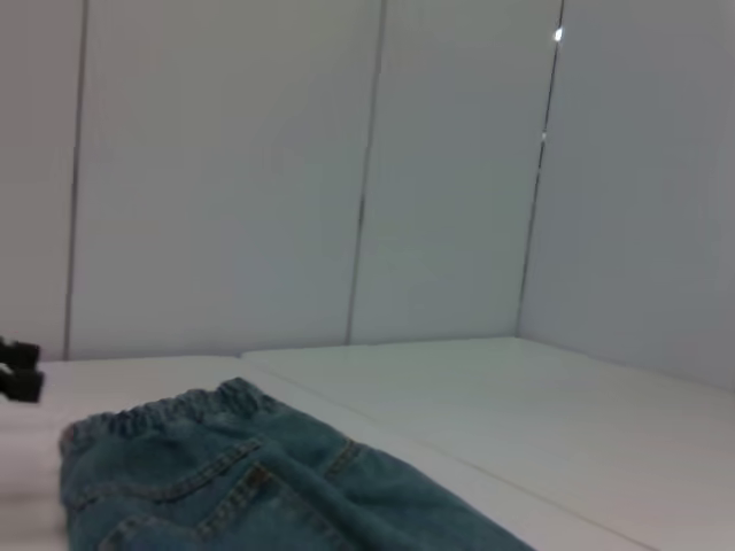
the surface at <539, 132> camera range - 1.12 m
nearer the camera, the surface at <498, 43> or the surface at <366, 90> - The surface at <366, 90>
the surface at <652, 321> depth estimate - 1.04 m
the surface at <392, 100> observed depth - 0.92 m
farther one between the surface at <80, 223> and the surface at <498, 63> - The surface at <498, 63>
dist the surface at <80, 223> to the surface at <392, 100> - 0.42 m
